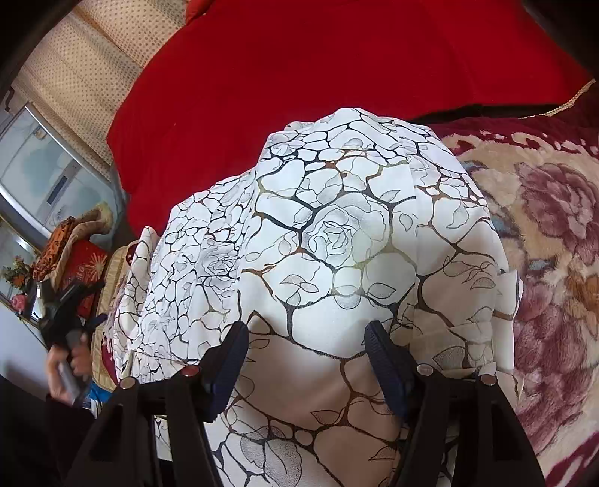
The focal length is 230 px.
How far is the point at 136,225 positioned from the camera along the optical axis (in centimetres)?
73.4

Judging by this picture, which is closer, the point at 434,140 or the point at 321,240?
the point at 321,240

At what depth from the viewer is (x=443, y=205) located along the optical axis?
0.424ft

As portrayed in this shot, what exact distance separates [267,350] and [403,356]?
0.247ft

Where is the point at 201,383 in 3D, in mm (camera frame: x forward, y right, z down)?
(72, -38, 45)

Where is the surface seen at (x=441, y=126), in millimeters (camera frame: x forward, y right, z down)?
(233, 190, -188)

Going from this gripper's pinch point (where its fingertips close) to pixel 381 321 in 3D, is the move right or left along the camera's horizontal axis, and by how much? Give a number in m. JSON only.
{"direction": "right", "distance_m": 0.041}

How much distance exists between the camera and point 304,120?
34.9 cm

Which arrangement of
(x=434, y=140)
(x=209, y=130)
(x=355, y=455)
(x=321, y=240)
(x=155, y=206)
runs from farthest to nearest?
(x=155, y=206) > (x=209, y=130) > (x=434, y=140) > (x=321, y=240) > (x=355, y=455)

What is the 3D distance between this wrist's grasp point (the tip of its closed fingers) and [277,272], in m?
0.04

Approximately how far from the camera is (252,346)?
0.13 metres

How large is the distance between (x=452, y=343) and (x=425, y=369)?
0.111 ft

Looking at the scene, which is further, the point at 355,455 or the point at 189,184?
the point at 189,184

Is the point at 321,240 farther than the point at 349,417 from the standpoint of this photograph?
Yes

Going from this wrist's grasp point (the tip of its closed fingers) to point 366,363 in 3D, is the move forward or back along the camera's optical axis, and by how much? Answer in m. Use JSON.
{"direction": "back", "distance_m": 0.023}

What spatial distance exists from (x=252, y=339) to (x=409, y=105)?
1.223 ft

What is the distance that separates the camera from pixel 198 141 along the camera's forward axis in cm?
46.4

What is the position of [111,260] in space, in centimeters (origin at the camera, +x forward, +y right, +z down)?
(74.7, -83.9, -1.5)

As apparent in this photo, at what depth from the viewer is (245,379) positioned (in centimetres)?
11.7

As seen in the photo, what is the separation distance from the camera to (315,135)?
18.2cm

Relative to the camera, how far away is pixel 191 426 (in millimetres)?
50

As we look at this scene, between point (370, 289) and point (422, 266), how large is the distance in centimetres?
3.4

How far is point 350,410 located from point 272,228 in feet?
0.40

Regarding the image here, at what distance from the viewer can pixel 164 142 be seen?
0.52 m

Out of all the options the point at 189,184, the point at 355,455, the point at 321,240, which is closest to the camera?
the point at 355,455

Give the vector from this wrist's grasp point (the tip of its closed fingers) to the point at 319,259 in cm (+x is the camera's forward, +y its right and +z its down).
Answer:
(0.7, 0.9, -3.9)

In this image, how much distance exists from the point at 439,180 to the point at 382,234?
7.1cm
